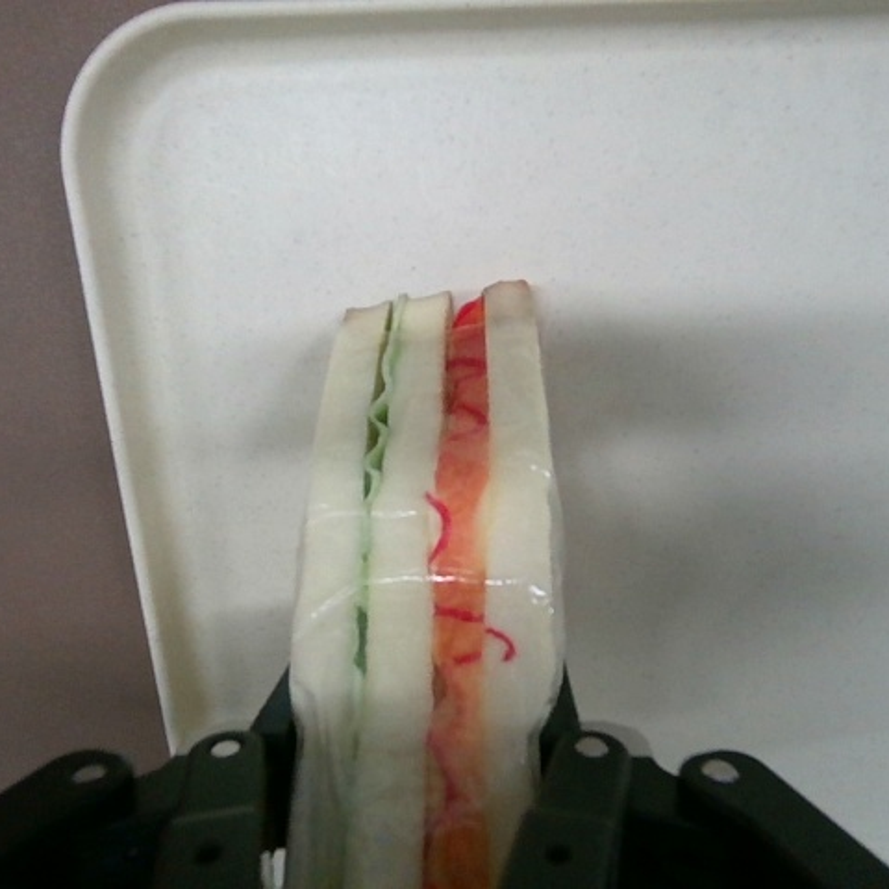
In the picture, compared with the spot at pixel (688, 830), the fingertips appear higher.
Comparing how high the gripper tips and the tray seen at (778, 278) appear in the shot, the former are lower.
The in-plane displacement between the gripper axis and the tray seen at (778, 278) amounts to 8.5 cm right and 9.2 cm up.
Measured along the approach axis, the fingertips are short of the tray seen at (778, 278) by 3.1 cm.
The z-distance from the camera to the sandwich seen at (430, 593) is 12.2 cm.
